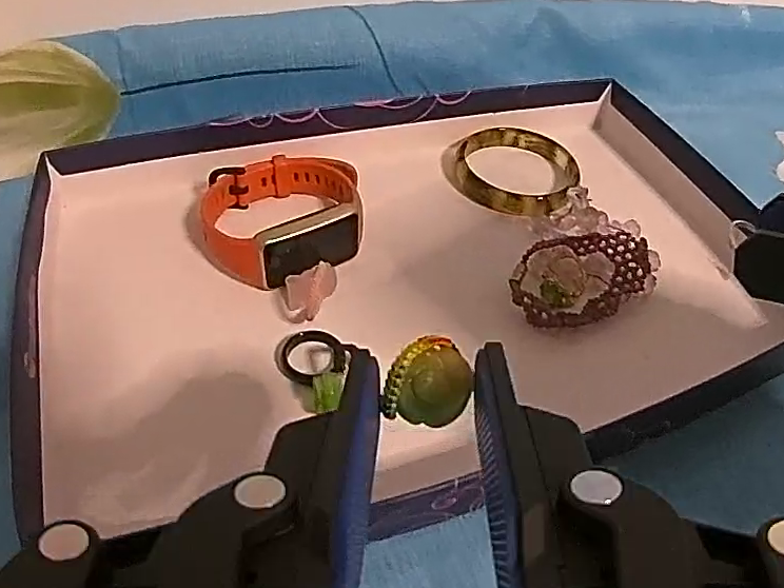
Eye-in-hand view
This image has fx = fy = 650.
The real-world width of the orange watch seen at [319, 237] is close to sixty-two millimetres.
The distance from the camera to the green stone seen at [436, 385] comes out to one hundred seventeen millimetres.
